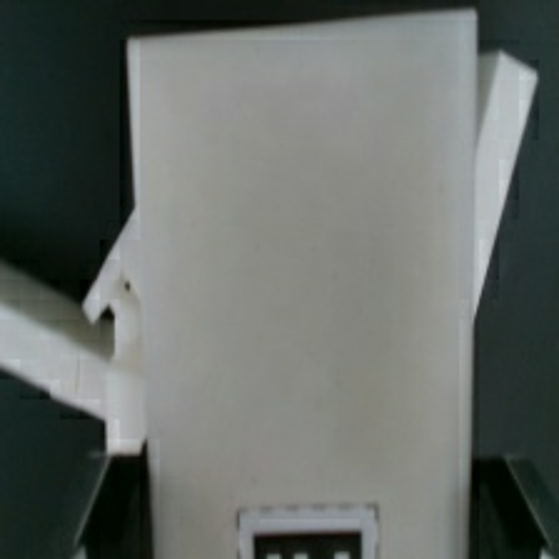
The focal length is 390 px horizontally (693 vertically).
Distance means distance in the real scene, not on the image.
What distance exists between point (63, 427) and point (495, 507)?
265mm

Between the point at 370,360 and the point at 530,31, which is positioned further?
the point at 530,31

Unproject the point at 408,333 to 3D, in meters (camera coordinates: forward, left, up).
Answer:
(0.076, -0.024, -0.006)

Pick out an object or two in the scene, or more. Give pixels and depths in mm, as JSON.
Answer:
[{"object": "cabinet", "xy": [300, 250], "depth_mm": 76}]

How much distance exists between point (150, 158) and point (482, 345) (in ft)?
0.761

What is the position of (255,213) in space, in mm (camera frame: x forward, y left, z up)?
(75, 5, 7)

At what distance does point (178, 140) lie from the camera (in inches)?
2.94

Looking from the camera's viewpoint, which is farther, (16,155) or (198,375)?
(16,155)

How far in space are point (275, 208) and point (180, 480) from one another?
0.037 metres

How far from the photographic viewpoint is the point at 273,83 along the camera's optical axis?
0.073 meters

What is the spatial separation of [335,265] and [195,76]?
3.3cm

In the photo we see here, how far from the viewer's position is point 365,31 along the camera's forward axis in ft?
0.234

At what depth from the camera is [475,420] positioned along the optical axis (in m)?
0.255

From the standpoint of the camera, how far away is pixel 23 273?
245mm

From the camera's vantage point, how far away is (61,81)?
22.9cm

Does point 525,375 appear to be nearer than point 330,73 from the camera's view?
No

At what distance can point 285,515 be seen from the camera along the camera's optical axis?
0.081 m

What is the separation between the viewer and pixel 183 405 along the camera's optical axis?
80 millimetres
